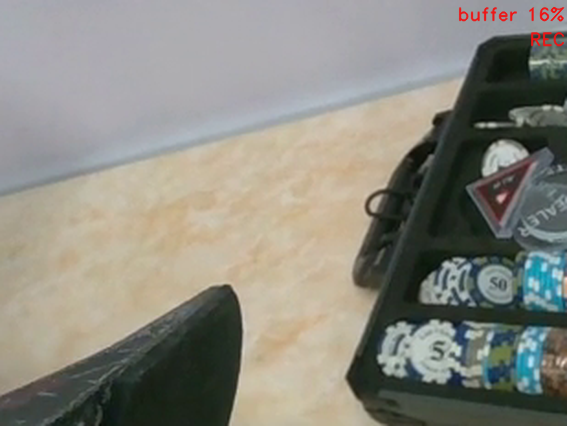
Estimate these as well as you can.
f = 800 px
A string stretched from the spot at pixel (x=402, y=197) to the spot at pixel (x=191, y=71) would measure 28.0 centimetres.
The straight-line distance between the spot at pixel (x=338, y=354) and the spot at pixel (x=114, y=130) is 40.7 centimetres.
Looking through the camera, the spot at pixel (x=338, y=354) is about 56.8 centimetres away.
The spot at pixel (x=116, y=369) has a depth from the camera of 10.6 centimetres.
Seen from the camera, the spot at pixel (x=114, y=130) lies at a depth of 86.6 centimetres.
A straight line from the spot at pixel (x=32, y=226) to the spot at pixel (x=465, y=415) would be 53.7 centimetres long.
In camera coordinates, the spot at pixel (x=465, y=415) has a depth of 44.7 centimetres.
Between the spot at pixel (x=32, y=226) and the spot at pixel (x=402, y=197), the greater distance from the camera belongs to the spot at pixel (x=32, y=226).
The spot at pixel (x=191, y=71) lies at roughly 79.2 centimetres from the camera.
